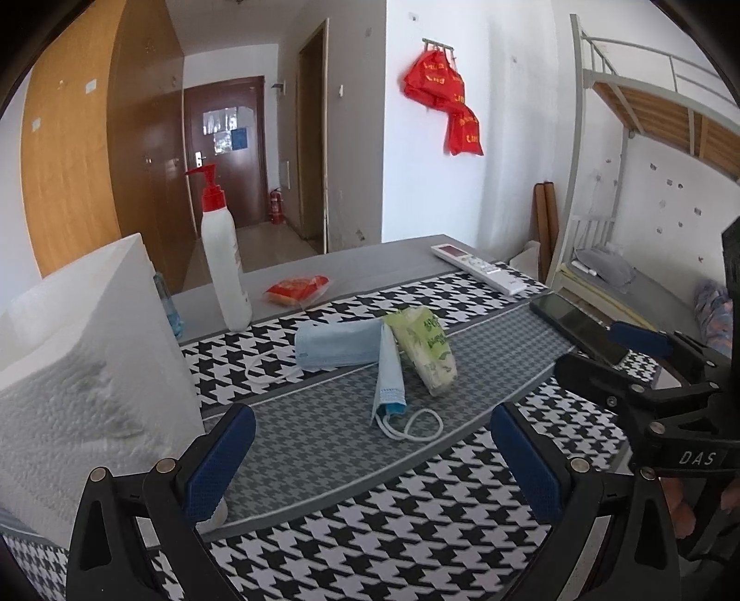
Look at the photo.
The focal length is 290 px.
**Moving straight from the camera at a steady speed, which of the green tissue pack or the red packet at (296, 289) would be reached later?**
The red packet.

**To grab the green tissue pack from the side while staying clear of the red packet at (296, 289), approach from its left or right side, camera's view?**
Right.

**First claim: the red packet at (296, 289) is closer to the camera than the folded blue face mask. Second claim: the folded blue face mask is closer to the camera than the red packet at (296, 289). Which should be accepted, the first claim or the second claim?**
The second claim.

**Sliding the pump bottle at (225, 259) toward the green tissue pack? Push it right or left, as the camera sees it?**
Right.

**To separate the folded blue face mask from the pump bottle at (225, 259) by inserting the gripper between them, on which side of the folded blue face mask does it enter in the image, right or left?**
Left.

